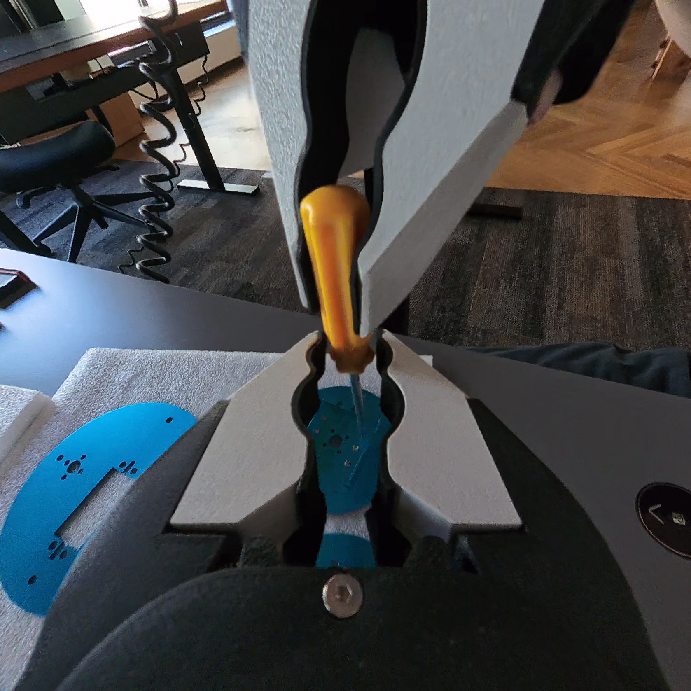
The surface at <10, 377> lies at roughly 27.7 centimetres from the camera.
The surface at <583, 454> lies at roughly 17.8 centimetres from the camera.
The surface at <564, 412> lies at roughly 19.5 centimetres from the camera.
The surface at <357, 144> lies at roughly 10.9 centimetres from the camera.
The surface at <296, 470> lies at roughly 7.3 centimetres from the camera.
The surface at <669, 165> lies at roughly 166.0 centimetres from the camera.
